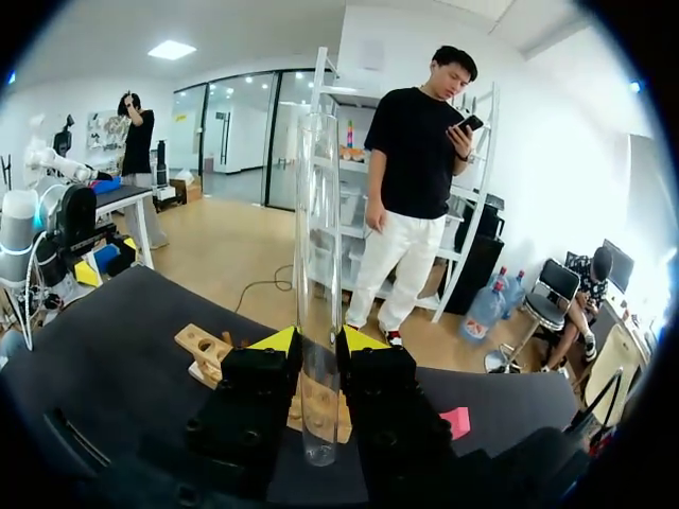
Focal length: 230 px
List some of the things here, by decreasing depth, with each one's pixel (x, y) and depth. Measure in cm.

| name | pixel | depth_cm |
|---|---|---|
| cardboard box | [193, 192] | 336.9 |
| white metal shelf | [433, 301] | 153.4 |
| white metal shelf | [357, 231] | 142.3 |
| blue water jug | [514, 295] | 138.8 |
| white metal shelf | [448, 253] | 131.2 |
| white metal shelf | [344, 164] | 129.7 |
| white metal shelf | [346, 97] | 121.8 |
| blue water jug | [487, 308] | 120.9 |
| white metal shelf | [458, 191] | 113.2 |

